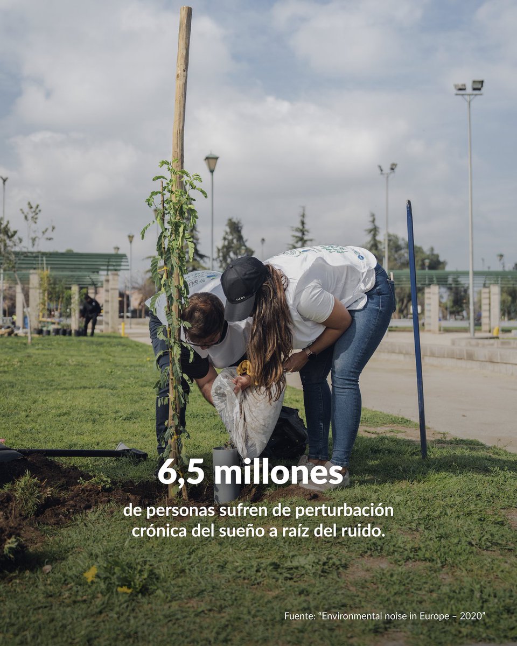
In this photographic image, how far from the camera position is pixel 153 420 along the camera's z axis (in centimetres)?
617

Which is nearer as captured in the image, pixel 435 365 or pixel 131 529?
pixel 131 529

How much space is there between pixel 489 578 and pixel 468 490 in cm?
118

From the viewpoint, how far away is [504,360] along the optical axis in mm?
12250

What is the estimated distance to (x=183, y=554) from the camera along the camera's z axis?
9.06ft

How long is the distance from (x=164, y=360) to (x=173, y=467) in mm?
759

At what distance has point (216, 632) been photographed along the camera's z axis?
6.88ft

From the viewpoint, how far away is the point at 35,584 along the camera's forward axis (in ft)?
8.02

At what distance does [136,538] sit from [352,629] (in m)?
1.18

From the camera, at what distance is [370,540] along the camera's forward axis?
2924 millimetres

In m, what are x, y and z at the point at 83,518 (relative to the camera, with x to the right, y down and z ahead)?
(-0.89, 0.99, 3.16)

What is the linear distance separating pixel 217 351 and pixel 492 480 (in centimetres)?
192

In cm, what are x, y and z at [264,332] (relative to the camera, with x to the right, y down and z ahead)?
(3, 5, 338)

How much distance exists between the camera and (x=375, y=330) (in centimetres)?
371

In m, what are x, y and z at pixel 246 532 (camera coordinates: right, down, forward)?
(-0.06, 1.02, 3.03)

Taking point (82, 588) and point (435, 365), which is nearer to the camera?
point (82, 588)

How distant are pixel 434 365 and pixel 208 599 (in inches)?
507

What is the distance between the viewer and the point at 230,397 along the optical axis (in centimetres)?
364

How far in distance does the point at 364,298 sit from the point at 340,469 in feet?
3.39

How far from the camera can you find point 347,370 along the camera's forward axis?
12.2 ft

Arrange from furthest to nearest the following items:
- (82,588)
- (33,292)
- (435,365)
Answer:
(33,292), (435,365), (82,588)

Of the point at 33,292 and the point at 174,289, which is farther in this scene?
the point at 33,292

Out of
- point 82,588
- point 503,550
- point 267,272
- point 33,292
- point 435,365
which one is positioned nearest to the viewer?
point 82,588
